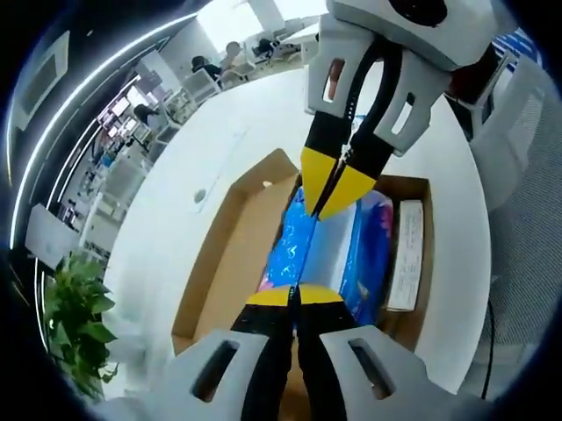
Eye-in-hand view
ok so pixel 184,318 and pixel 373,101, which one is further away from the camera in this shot pixel 373,101
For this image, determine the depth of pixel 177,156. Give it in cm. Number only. 64.6
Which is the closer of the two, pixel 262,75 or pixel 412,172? pixel 412,172
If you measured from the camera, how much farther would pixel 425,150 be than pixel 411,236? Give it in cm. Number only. 10.7
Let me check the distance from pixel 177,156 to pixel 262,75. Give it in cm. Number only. 333.2
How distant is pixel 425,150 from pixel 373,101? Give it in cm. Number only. 20.1
